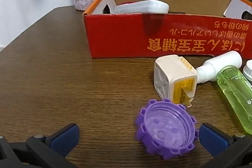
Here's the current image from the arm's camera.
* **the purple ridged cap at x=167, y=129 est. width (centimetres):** 5.1
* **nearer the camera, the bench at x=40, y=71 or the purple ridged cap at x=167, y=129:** purple ridged cap
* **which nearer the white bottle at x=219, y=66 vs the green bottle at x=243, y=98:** green bottle
